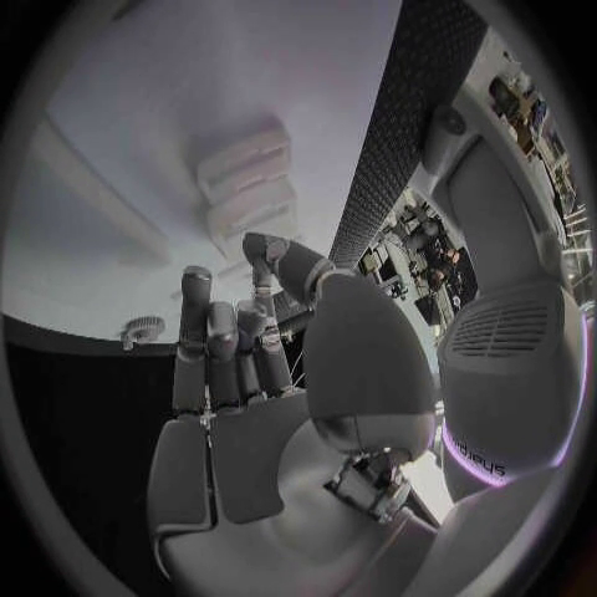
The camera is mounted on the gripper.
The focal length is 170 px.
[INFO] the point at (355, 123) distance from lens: 0.088 m
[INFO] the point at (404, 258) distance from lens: 2.622 m
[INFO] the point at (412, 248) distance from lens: 1.947 m
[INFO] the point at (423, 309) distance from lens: 2.497 m
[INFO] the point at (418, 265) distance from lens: 2.342 m
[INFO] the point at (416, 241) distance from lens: 1.881 m
